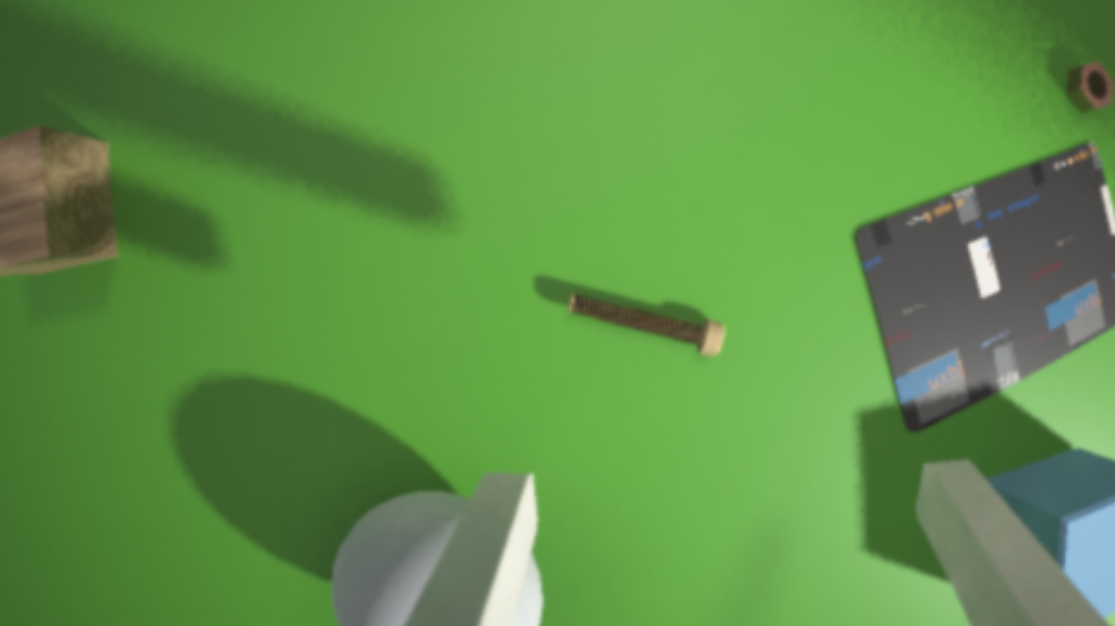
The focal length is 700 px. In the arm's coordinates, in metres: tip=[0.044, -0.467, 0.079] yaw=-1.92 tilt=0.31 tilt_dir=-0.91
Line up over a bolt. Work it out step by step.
Bolt: at (653, 322)
Going straight down, the gripper lands at: (666, 413)
Offset right in the picture ≈ -0.003 m
Offset up in the picture ≈ 0.021 m
Picture right, in the arm's axes = (cos(yaw), sin(yaw)) = (cos(-1.92), sin(-1.92)) = (-0.342, -0.940)
Picture up, in the arm's axes = (-sin(yaw), cos(yaw)) = (0.940, -0.342)
Move = offset right × picture right + offset up × picture up = -0.003 × (-0.342, -0.940) + 0.021 × (0.940, -0.342) = (0.021, -0.004) m
Goal = tip + move = (0.044, -0.467) + (0.021, -0.004) = (0.065, -0.471) m
Distance to move = √(0.021² + (-0.004)²) = 0.021 m
Lined up before moving (within 0.02 m)? 0.021 ≥ 0.02, so no
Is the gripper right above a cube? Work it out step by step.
Cube: at (1090, 520)
Going straight down, the gripper lands at: (666, 413)
Offset right in the picture ≈ 0.094 m
Offset up in the picture ≈ -0.028 m
Picture right, in the arm's axes = (cos(yaw), sin(yaw)) = (cos(-1.92), sin(-1.92)) = (-0.342, -0.940)
Picture up, in the arm's axes = (-sin(yaw), cos(yaw)) = (0.940, -0.342)
Move = offset right × picture right + offset up × picture up = 0.094 × (-0.342, -0.940) + (-0.028) × (0.940, -0.342) = (-0.058, -0.079) m
Goal = tip + move = (0.044, -0.467) + (-0.058, -0.079) = (-0.014, -0.546) m
Distance to move = √((-0.058)² + (-0.079)²) = 0.098 m
Lined up (within 0.02 m)? 0.098 ≥ 0.02, so no
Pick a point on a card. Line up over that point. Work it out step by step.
Card: at (995, 282)
Going straight down, the gripper lands at: (666, 413)
Offset right in the picture ≈ 0.087 m
Offset up in the picture ≈ 0.026 m
Picture right, in the arm's axes = (cos(yaw), sin(yaw)) = (cos(-1.92), sin(-1.92)) = (-0.342, -0.940)
Picture up, in the arm's axes = (-sin(yaw), cos(yaw)) = (0.940, -0.342)
Move = offset right × picture right + offset up × picture up = 0.087 × (-0.342, -0.940) + 0.026 × (0.940, -0.342) = (-0.005, -0.091) m
Goal = tip + move = (0.044, -0.467) + (-0.005, -0.091) = (0.039, -0.558) m
Distance to move = √((-0.005)² + (-0.091)²) = 0.091 m
Lined up before moving (within 0.02 m)? 0.091 ≥ 0.02, so no
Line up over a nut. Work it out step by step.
Nut: at (1097, 86)
Going straight down, the gripper lands at: (666, 413)
Offset right in the picture ≈ 0.129 m
Offset up in the picture ≈ 0.082 m
Picture right, in the arm's axes = (cos(yaw), sin(yaw)) = (cos(-1.92), sin(-1.92)) = (-0.342, -0.940)
Picture up, in the arm's axes = (-sin(yaw), cos(yaw)) = (0.940, -0.342)
Move = offset right × picture right + offset up × picture up = 0.129 × (-0.342, -0.940) + 0.082 × (0.940, -0.342) = (0.033, -0.149) m
Goal = tip + move = (0.044, -0.467) + (0.033, -0.149) = (0.077, -0.616) m
Distance to move = √(0.033² + (-0.149)²) = 0.153 m
Lined up before moving (within 0.02 m)? 0.153 ≥ 0.02, so no
